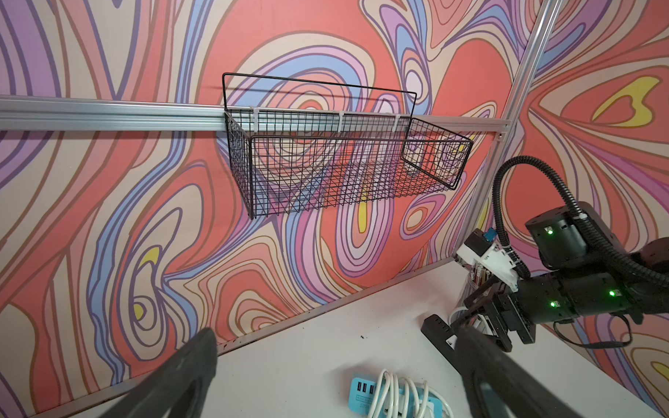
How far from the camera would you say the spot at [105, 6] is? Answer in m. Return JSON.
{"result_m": 0.280}
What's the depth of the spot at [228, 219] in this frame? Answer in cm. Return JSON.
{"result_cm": 46.2}
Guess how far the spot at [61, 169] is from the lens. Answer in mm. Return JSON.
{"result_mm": 316}
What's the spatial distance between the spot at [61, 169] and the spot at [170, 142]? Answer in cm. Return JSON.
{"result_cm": 12.4}
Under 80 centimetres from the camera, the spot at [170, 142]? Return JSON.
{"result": true}
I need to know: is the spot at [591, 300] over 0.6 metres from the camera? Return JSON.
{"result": false}
